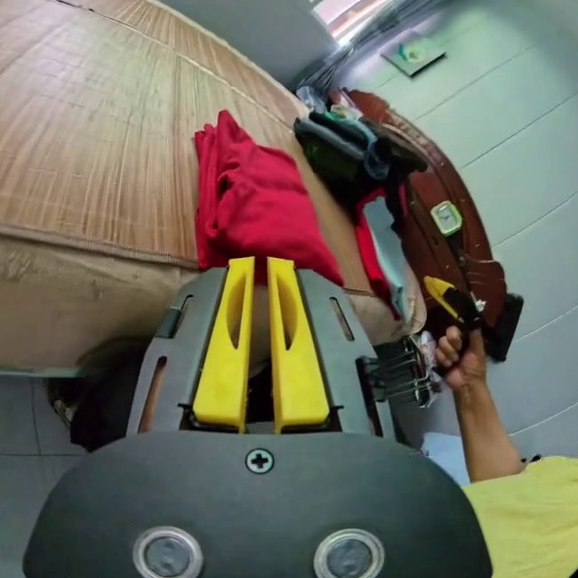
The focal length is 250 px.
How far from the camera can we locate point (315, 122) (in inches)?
39.52

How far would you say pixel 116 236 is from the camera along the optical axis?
0.841 ft

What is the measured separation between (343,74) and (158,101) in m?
2.609

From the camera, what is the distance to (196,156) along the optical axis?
44.1cm

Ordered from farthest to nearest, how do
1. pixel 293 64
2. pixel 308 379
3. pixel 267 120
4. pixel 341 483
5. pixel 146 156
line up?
pixel 293 64 → pixel 267 120 → pixel 146 156 → pixel 308 379 → pixel 341 483

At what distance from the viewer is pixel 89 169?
24.3 centimetres

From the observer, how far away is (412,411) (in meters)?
1.330

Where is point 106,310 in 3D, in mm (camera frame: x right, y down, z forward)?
(-207, 29, 239)

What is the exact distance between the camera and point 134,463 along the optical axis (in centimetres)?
4.3

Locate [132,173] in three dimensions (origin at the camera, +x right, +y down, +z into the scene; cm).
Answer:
(-23.2, -17.1, 30.4)

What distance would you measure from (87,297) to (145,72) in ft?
1.925

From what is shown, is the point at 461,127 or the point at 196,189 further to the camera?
the point at 461,127

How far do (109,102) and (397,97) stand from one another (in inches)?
96.39

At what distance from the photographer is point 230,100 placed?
70.0cm

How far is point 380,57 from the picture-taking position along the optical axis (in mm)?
1827

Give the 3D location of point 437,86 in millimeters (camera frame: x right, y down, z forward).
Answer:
(1366, -1692, 1540)

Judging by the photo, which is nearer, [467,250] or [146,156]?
[146,156]

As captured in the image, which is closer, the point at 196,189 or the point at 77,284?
the point at 77,284

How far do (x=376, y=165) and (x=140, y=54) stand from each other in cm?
109.4

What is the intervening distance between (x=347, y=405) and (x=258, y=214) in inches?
14.04

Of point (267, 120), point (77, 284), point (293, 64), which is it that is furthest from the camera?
point (293, 64)

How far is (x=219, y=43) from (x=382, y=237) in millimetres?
1517

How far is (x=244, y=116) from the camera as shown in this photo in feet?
2.384
